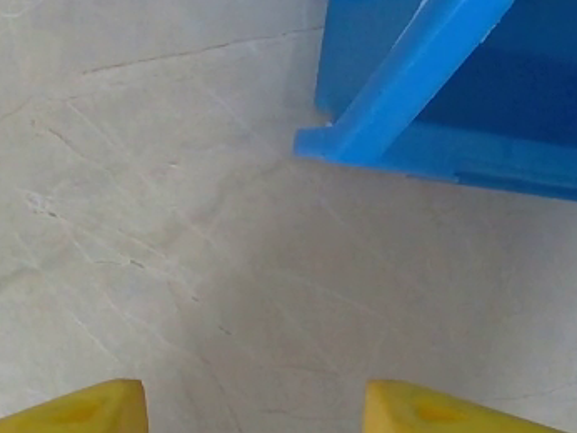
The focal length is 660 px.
- measured depth of the spot at (501, 228): 26.5 centimetres
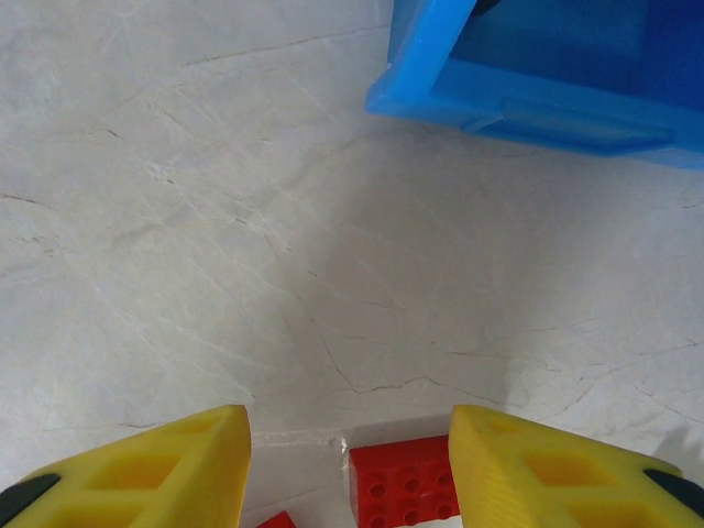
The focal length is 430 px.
- measured depth of the spot at (205, 97): 17.5 centimetres
